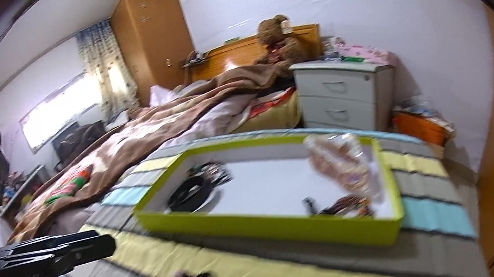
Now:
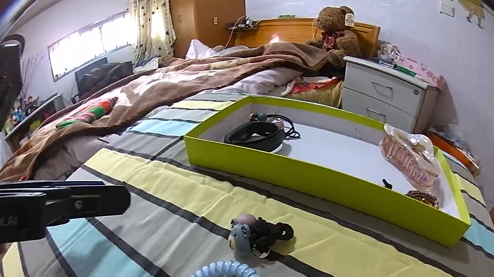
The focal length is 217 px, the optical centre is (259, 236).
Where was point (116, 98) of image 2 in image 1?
[92, 165]
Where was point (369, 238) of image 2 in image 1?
[288, 264]
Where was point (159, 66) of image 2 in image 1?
[128, 119]
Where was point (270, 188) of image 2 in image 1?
[202, 238]
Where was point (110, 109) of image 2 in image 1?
[88, 178]
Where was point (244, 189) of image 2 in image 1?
[183, 245]
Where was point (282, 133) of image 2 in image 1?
[209, 184]
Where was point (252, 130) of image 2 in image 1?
[189, 186]
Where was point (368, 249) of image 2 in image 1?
[284, 276]
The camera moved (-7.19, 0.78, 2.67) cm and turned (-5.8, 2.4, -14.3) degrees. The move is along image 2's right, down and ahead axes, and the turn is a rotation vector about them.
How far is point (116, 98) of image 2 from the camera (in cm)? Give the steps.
Match in image 1: (92, 165)
Lens distortion: too large to triangulate
Depth by eye ≈ 62.5 cm
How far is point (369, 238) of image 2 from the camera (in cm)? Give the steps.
Match in image 1: (288, 264)
Lens distortion: too large to triangulate
Depth by eye ≈ 14.8 cm
